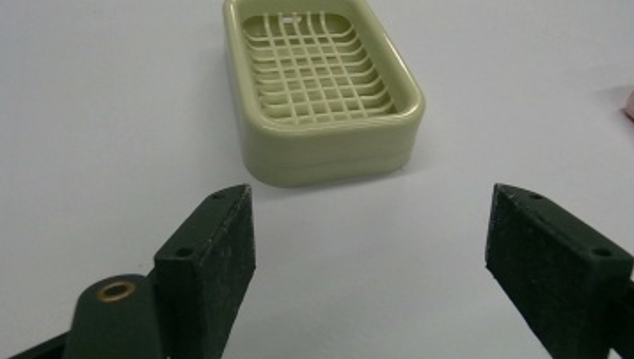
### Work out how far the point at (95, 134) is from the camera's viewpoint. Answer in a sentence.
The point at (95, 134) lies at roughly 19.4 cm from the camera.

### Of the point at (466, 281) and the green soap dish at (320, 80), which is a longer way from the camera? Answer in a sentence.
In this photo, of the point at (466, 281) and the green soap dish at (320, 80), the more distant one is the green soap dish at (320, 80).

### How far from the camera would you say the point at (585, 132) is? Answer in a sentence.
The estimated depth of the point at (585, 132) from the camera is 22.5 cm.

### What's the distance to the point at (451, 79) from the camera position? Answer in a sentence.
The point at (451, 79) is at a depth of 24.6 cm.

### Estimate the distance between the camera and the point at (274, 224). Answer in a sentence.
The distance between the lens and the point at (274, 224) is 17.0 cm.

